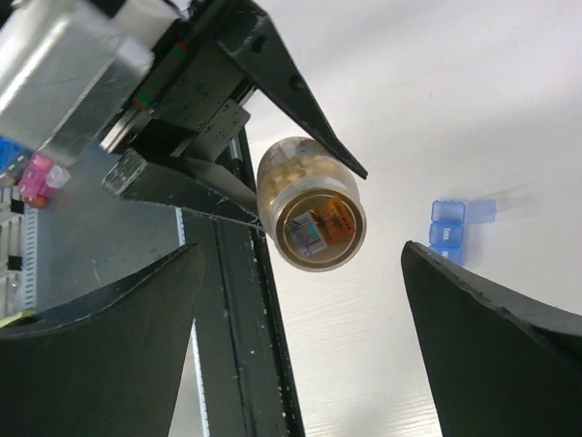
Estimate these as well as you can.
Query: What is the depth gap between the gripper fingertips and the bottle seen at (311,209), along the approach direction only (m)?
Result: 0.018
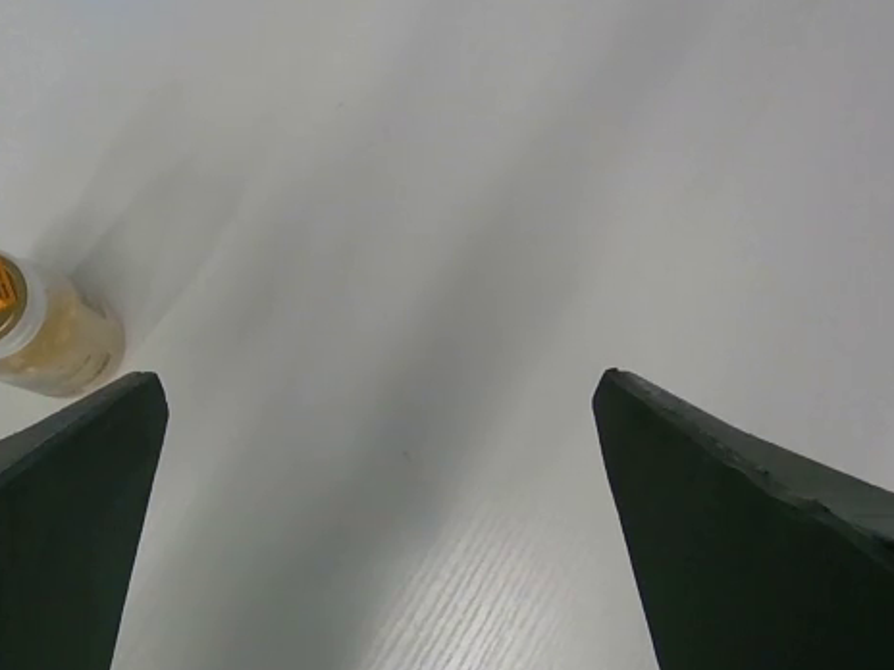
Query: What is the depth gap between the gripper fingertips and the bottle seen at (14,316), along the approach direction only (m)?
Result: 0.085
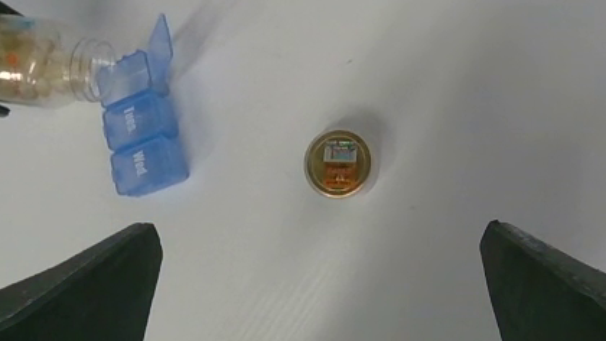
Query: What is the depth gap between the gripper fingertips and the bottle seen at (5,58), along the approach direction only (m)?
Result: 0.157
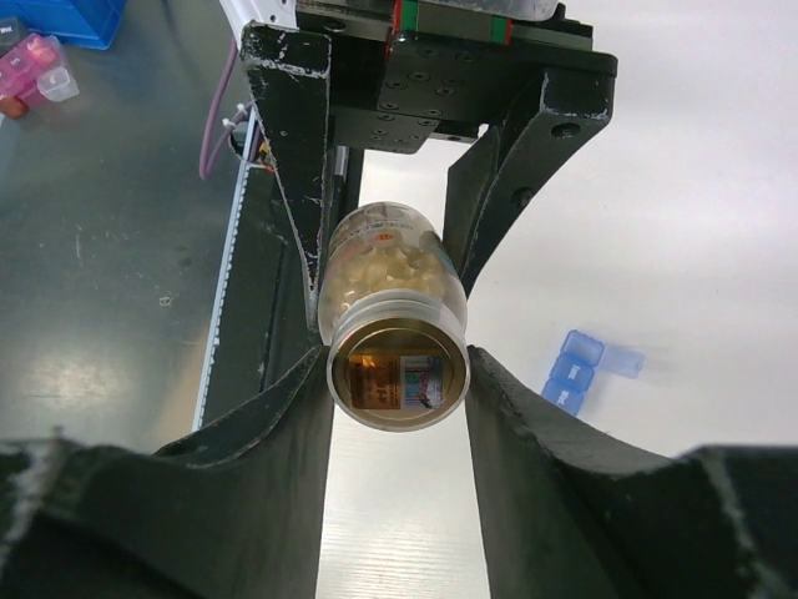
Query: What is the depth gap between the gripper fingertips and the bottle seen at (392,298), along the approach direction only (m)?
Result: 0.011
